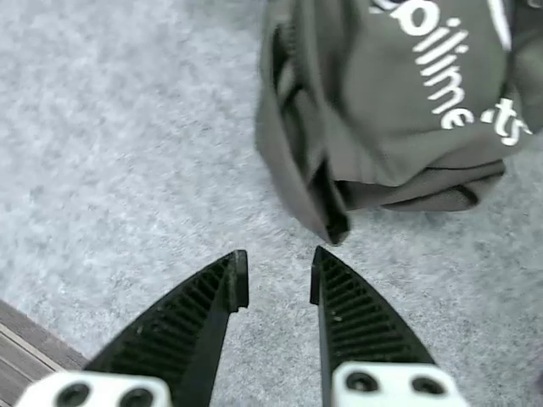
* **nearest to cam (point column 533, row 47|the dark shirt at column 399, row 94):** the dark shirt at column 399, row 94
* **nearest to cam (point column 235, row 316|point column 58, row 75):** point column 58, row 75
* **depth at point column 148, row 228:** 9 in
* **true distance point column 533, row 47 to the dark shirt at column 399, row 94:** 3 in
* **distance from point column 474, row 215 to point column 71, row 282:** 10 in
